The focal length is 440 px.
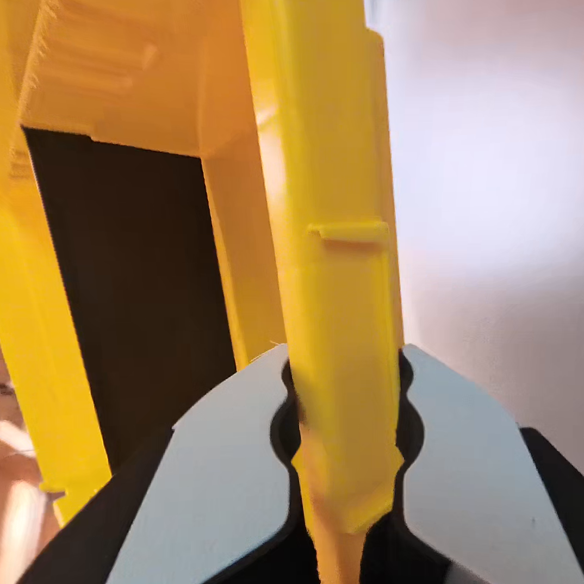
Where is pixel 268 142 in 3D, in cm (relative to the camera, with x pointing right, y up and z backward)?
(-0.4, 3.1, -10.9)

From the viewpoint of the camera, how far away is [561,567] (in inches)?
2.09

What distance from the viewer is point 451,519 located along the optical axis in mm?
63

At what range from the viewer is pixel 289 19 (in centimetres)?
10.2

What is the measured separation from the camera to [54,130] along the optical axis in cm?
21.8

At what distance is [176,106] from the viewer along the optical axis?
0.20 metres

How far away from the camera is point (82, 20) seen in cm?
14.7

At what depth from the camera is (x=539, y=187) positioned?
214 millimetres

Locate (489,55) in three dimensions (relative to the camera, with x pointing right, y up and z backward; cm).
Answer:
(11.5, 12.8, -26.9)

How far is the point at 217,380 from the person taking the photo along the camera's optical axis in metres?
0.24

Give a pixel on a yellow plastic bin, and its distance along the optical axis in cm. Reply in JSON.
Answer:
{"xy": [167, 98], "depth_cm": 19.1}
